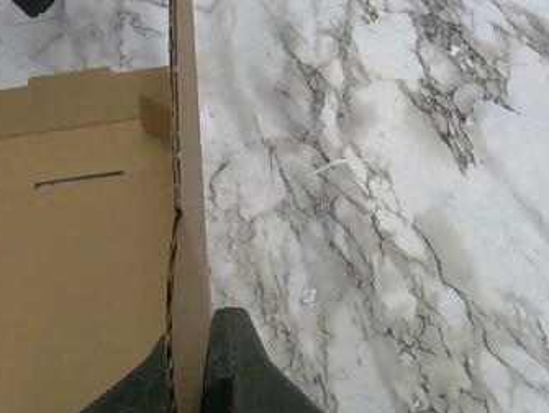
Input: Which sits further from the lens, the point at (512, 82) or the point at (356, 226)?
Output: The point at (512, 82)
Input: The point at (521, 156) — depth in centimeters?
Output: 37.7 cm
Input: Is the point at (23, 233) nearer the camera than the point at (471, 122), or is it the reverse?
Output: The point at (23, 233)
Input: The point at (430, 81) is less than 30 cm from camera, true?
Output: Nope
